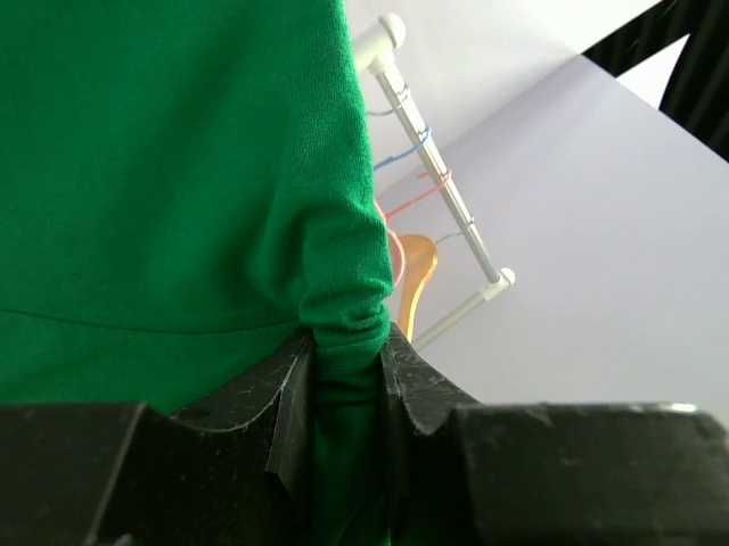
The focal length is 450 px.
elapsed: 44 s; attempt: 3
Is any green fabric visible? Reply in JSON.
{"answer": true}
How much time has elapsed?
44 seconds
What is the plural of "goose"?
Geese
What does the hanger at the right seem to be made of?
Wood, with a metal hook
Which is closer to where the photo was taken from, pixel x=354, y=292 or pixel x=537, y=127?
pixel x=354, y=292
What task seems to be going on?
A gripper seems to be handling a piece of clothing near a rack.
